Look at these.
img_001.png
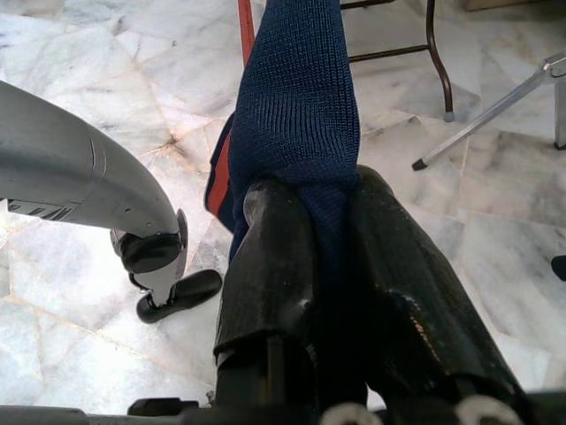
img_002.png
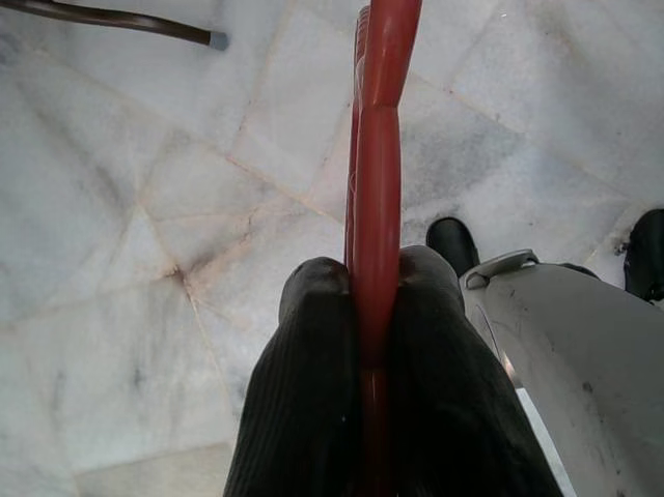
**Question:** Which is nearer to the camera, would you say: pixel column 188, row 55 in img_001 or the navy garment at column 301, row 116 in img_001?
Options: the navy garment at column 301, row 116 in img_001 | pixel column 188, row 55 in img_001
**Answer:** the navy garment at column 301, row 116 in img_001

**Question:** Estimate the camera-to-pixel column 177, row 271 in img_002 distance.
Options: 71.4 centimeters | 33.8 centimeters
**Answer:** 71.4 centimeters

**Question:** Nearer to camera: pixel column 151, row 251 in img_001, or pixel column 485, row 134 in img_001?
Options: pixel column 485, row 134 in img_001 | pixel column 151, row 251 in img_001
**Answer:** pixel column 151, row 251 in img_001

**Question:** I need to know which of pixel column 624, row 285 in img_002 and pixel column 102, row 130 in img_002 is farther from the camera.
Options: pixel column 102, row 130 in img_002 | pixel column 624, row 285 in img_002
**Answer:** pixel column 102, row 130 in img_002

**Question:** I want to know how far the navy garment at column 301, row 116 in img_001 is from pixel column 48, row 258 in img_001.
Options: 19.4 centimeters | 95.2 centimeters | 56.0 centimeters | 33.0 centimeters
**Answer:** 95.2 centimeters

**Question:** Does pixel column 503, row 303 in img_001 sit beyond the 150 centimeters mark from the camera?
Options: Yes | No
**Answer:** No

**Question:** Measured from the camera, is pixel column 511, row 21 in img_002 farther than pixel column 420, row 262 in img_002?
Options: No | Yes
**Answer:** Yes

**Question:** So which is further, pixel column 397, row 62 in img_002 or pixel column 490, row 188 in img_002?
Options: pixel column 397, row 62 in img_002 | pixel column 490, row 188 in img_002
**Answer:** pixel column 490, row 188 in img_002

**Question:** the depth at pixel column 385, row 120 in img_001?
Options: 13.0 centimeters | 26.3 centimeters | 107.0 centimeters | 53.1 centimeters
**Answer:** 107.0 centimeters

